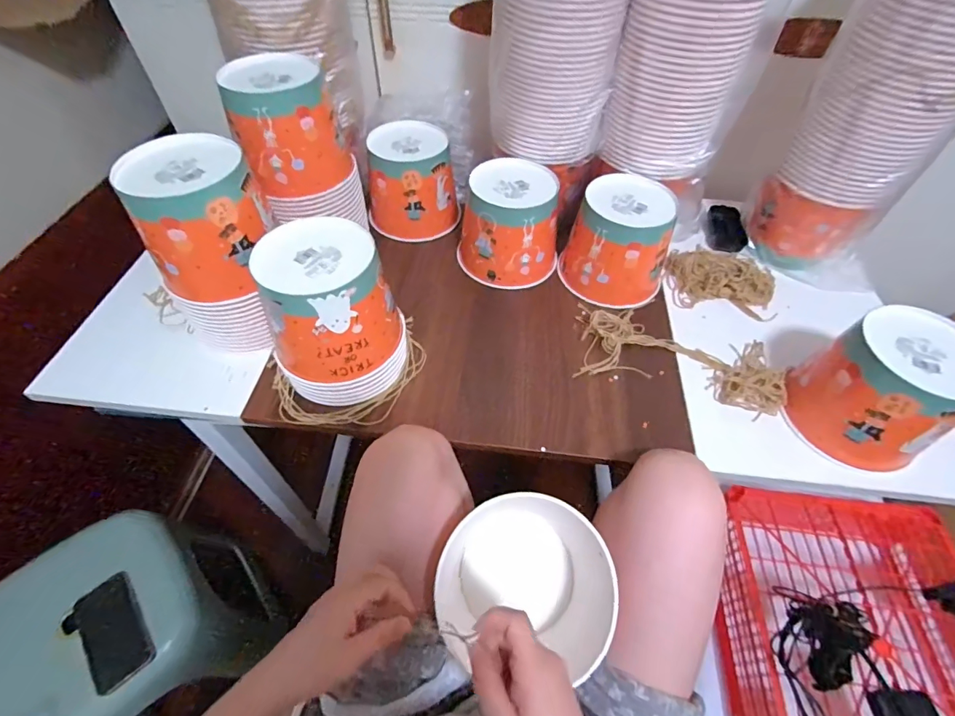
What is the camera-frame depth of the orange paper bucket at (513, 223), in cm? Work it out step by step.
Opposite edges: (507, 157), (507, 289)
Actual size across the line of sight ≈ 20.1 cm
Apparent size = 289 - 157 = 132 px
Focal length ≈ 450 px
Distance from the camera = focal length * actual size / apparent size = 450 * 20.1 / 132 = 68.5 cm
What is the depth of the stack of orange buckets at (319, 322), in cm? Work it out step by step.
Opposite edges: (294, 220), (363, 402)
Actual size across the line of sight ≈ 23.4 cm
Apparent size = sqrt((363 - 294)^2 + (402 - 220)^2) = 195 px
Distance from the camera = focal length * actual size / apparent size = 450 * 23.4 / 195 = 54.0 cm
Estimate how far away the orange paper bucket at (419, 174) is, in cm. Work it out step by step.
Opposite edges: (413, 120), (413, 242)
Actual size across the line of sight ≈ 20.2 cm
Apparent size = 242 - 120 = 122 px
Distance from the camera = focal length * actual size / apparent size = 450 * 20.2 / 122 = 74.5 cm
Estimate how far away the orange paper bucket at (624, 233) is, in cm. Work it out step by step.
Opposite edges: (634, 174), (600, 306)
Actual size across the line of sight ≈ 20.0 cm
Apparent size = sqrt((634 - 600)^2 + (306 - 174)^2) = 136 px
Distance from the camera = focal length * actual size / apparent size = 450 * 20.0 / 136 = 66.2 cm
